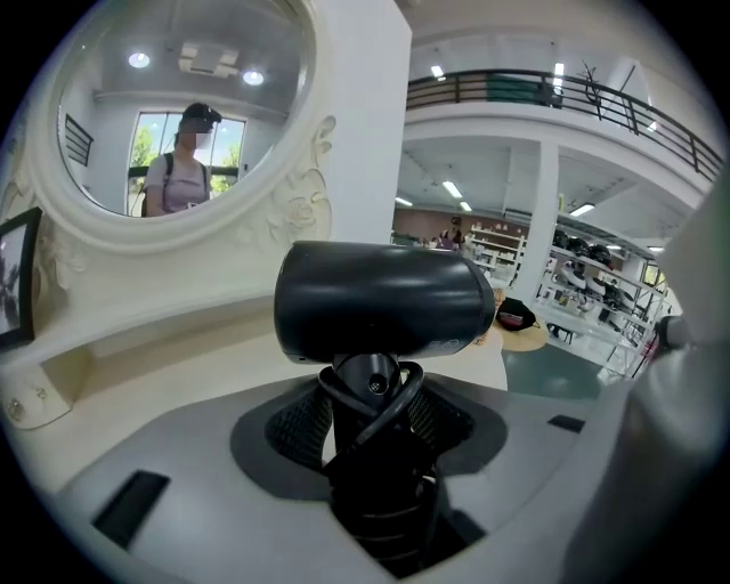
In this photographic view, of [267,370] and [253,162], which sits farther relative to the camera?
[253,162]

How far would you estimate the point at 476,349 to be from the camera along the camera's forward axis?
27.1 centimetres

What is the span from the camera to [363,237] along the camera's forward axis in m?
0.519

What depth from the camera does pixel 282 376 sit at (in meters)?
0.182

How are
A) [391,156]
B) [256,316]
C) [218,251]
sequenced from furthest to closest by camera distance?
[391,156] → [256,316] → [218,251]

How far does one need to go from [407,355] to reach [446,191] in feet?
15.636

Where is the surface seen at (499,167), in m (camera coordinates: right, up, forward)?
(2.434, 2.293, 2.301)

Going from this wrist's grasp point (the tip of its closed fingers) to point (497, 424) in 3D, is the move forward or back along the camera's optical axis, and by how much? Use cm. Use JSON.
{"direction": "back", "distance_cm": 6.4}

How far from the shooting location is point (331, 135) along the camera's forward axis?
0.300 metres

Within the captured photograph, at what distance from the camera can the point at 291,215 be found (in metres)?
0.305

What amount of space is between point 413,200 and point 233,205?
466.1 centimetres

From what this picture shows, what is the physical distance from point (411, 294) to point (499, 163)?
12.690ft

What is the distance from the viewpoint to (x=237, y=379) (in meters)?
0.163

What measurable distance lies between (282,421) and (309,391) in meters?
0.021

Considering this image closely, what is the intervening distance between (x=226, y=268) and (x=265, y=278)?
0.241 ft

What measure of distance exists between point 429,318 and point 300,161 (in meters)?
0.362

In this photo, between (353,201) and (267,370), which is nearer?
(267,370)

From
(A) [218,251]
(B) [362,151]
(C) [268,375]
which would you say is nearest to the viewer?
(C) [268,375]

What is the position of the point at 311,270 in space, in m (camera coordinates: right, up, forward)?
(-0.029, 0.011, 0.089)

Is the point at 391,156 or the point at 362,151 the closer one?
the point at 362,151

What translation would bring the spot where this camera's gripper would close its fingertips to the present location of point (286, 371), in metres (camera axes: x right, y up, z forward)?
(-0.108, -0.047, 0.082)

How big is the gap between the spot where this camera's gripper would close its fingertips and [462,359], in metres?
0.207

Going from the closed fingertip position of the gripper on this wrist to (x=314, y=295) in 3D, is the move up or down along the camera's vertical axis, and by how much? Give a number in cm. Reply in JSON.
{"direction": "up", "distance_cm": 5.1}

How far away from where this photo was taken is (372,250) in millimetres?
100

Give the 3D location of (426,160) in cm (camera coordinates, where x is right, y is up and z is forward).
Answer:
(121.0, 269.8, 294.8)

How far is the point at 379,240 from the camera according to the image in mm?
604

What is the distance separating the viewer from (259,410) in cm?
5.7
